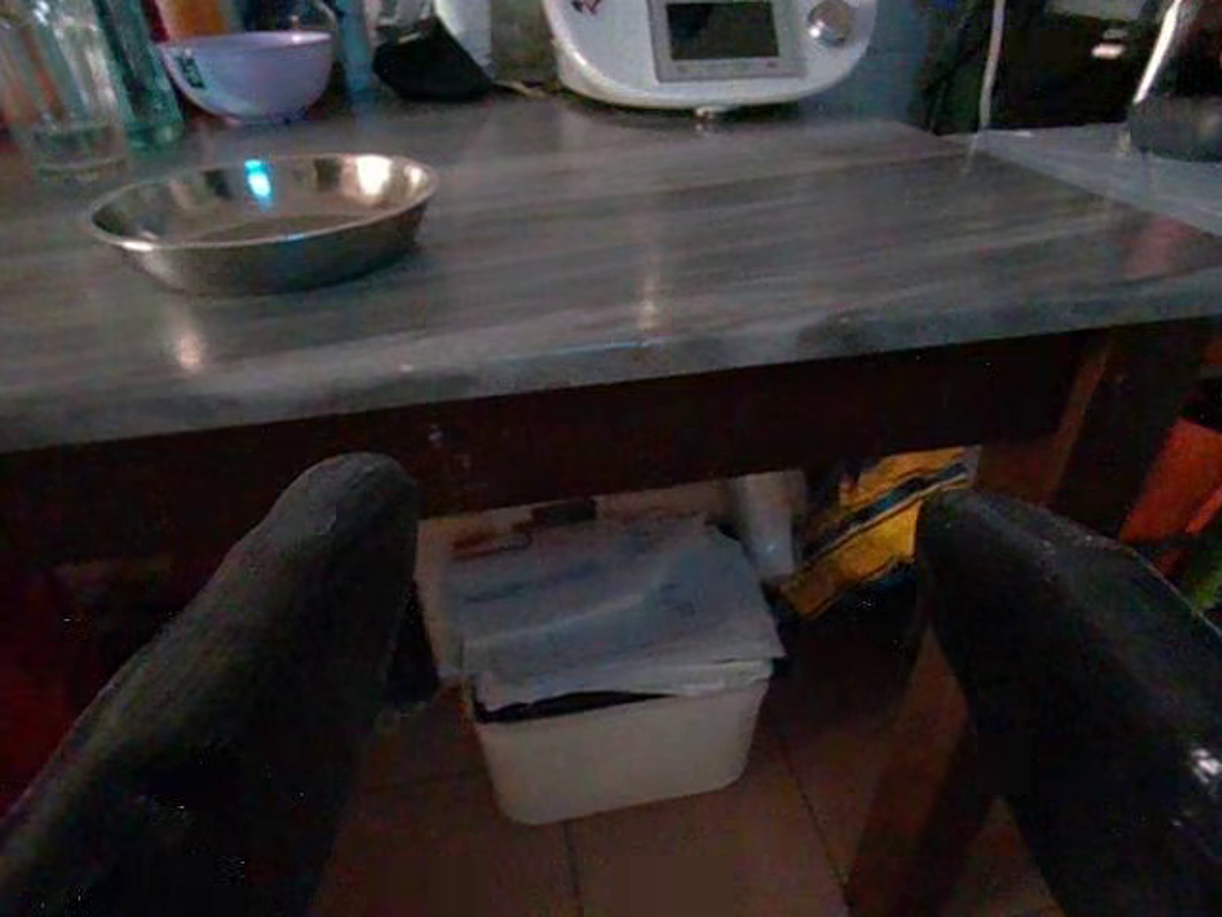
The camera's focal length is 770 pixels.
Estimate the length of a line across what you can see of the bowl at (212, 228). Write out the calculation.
Real size ~ 13.6 cm
Endpoints: (97, 237), (422, 214)
Size in pixels = sqrt((422 - 97)**2 + (237 - 214)**2) = 326 px
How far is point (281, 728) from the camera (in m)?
0.064
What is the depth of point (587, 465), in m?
0.348
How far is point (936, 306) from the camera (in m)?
0.314
